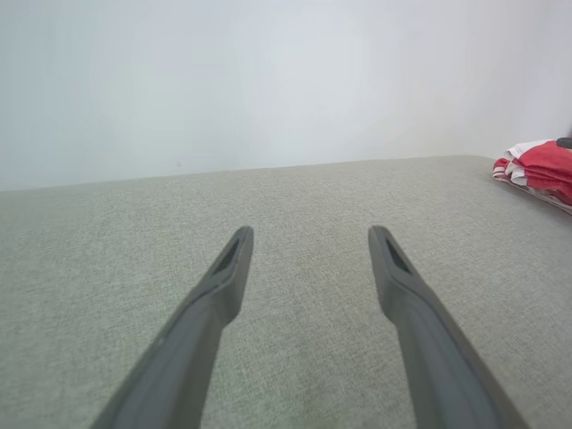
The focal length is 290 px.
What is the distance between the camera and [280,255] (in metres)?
0.21

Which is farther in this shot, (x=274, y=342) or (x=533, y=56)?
(x=533, y=56)

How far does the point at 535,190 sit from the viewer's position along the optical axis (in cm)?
35.5

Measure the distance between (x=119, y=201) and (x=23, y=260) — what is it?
0.09m

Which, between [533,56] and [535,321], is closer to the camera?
[535,321]

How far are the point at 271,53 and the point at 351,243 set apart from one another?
1.265ft

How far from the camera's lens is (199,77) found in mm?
454

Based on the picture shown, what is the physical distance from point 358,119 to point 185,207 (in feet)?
1.50

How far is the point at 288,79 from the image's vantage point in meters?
0.50

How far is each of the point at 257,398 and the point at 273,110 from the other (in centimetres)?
47.6

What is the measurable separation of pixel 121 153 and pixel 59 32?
17.4 centimetres

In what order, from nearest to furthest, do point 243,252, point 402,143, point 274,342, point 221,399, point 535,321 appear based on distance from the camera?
point 243,252, point 221,399, point 274,342, point 535,321, point 402,143

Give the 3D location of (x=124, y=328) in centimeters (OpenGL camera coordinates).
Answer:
(-8.3, -5.9, -15.4)

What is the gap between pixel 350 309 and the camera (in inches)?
6.88

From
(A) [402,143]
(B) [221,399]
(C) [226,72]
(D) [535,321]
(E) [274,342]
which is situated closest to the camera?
(B) [221,399]

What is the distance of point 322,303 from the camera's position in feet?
0.58

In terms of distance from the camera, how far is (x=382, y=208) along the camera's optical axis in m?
0.28

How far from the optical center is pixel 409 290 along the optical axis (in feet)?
0.24

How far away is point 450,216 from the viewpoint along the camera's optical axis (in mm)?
285

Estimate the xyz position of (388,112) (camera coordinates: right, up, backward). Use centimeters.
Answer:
(22.2, 22.3, -61.3)

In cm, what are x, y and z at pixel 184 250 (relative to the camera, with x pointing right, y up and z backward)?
(-7.0, -2.5, -20.7)

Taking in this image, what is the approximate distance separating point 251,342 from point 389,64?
23.26 inches

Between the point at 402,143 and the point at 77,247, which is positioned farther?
the point at 402,143
